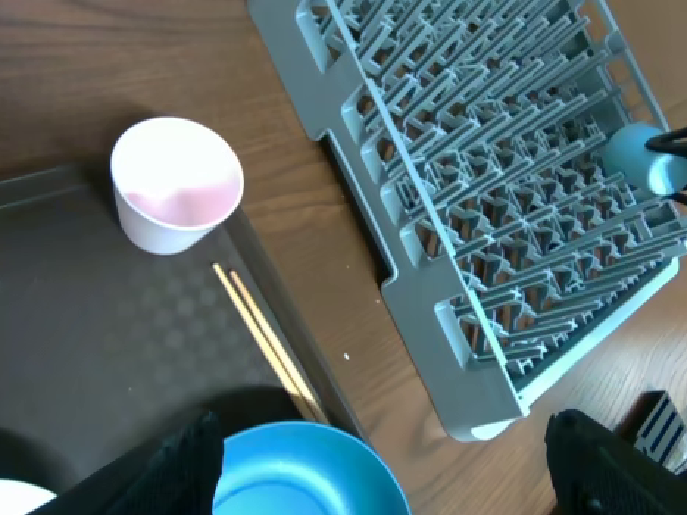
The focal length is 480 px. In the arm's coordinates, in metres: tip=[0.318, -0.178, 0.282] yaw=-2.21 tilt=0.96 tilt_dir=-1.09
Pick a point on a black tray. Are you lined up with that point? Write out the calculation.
Black tray: at (109, 343)
Where the gripper would land if it went straight down: (162, 446)
Gap right in the image ≈ -0.044 m
Gap up in the image ≈ 0.064 m
Image right, in the arm's axes = (cos(yaw), sin(yaw)) = (cos(-2.21), sin(-2.21)) = (-0.597, -0.803)
Image up, in the arm's axes = (-sin(yaw), cos(yaw)) = (0.803, -0.597)
Move = gap right × image right + gap up × image up = -0.044 × (-0.597, -0.803) + 0.064 × (0.803, -0.597) = (0.078, -0.003) m
Target = tip + move = (0.318, -0.178) + (0.078, -0.003) = (0.396, -0.181) m
Distance to move = √(0.078² + (-0.003)²) = 0.078 m
Lined up (within 0.02 m)? 0.078 ≥ 0.02, so no
